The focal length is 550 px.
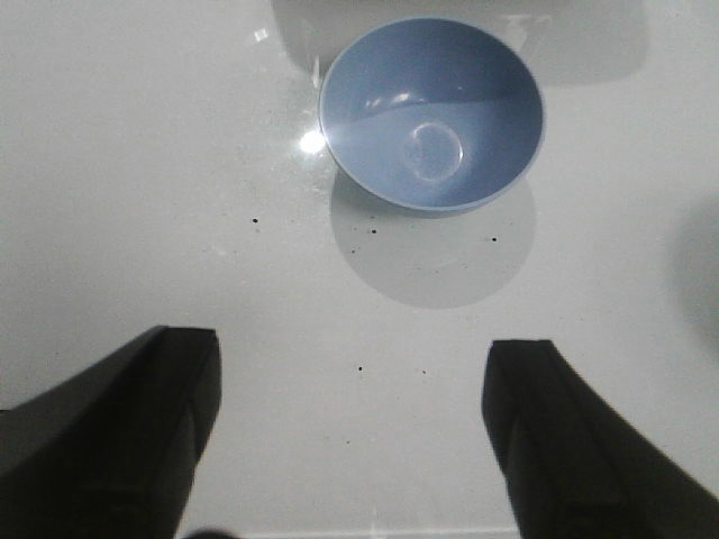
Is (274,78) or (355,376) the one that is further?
(274,78)

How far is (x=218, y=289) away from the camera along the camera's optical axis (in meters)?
0.350

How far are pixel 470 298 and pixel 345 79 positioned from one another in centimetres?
16.1

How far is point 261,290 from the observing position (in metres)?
0.350

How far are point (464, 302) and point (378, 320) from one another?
5.6 cm

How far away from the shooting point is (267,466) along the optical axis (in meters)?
0.315

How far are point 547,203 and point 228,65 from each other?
9.82 inches

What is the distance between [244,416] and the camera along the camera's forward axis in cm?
32.4

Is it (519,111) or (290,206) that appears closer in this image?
(519,111)

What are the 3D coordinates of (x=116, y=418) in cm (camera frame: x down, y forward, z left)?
(2.6, 8.4, 3.7)

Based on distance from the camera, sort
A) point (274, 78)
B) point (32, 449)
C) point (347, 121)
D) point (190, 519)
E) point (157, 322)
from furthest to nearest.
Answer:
1. point (274, 78)
2. point (347, 121)
3. point (157, 322)
4. point (190, 519)
5. point (32, 449)

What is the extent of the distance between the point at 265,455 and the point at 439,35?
28.1 centimetres

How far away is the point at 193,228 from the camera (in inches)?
14.33

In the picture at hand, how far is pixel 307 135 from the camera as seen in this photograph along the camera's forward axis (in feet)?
1.276

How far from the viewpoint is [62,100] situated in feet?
1.306

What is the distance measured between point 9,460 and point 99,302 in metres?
0.303

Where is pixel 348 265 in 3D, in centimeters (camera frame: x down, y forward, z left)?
(1.4, 35.6, 0.8)

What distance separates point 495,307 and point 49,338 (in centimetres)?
27.5

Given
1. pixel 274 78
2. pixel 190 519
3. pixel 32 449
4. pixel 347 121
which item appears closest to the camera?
pixel 32 449

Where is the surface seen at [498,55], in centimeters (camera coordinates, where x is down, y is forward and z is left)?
(-12.0, 35.3, -8.8)

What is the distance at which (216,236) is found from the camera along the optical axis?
0.362 m

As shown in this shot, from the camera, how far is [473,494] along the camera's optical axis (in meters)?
0.311

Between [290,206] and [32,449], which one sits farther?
[290,206]
